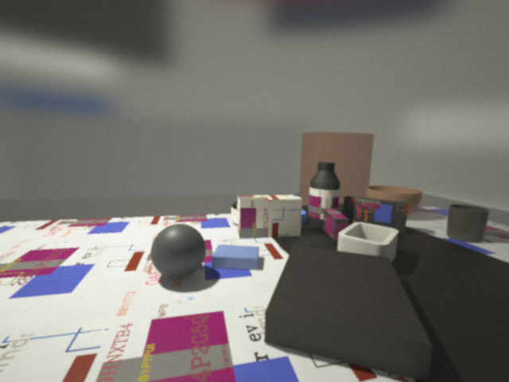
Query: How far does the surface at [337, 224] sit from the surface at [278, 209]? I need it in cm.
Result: 9 centimeters
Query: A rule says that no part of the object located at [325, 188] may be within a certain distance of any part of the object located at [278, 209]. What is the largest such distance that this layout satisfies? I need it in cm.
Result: 5 centimeters
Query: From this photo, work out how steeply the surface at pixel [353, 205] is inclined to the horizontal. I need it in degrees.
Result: 90°
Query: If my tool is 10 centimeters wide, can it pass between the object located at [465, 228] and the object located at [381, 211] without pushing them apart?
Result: no
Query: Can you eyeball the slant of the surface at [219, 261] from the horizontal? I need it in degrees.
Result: 89°
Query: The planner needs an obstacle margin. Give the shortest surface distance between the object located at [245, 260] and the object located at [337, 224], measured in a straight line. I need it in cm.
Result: 13 centimeters
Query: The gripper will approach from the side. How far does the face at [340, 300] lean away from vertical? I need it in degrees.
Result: 90°
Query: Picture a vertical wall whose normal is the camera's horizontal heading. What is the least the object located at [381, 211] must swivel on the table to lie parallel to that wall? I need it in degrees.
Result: 32°
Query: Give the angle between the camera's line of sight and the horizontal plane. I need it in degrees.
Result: 10°
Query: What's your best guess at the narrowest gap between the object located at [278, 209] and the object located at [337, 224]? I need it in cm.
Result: 5 centimeters
